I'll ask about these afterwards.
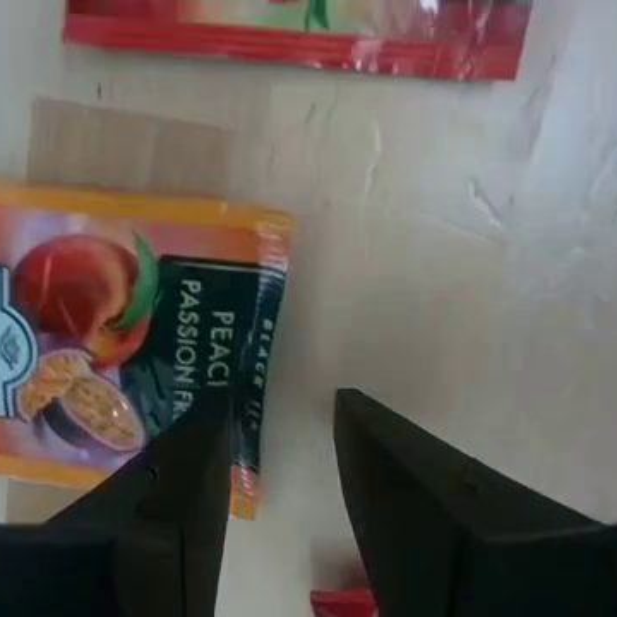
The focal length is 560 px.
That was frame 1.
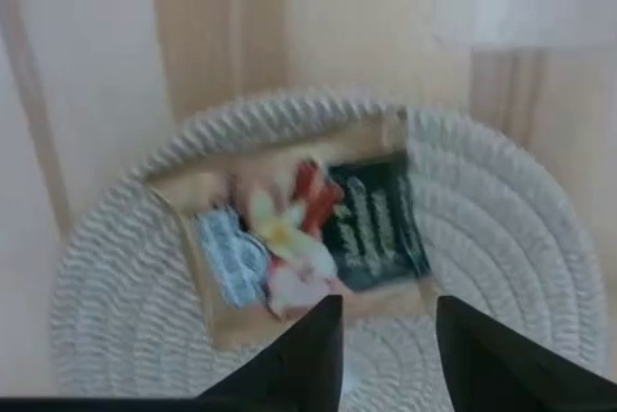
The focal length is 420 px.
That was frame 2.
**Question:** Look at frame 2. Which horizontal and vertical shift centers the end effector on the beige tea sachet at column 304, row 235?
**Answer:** left 2.4cm, up 1.3cm

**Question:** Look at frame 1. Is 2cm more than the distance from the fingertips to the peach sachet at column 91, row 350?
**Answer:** nope

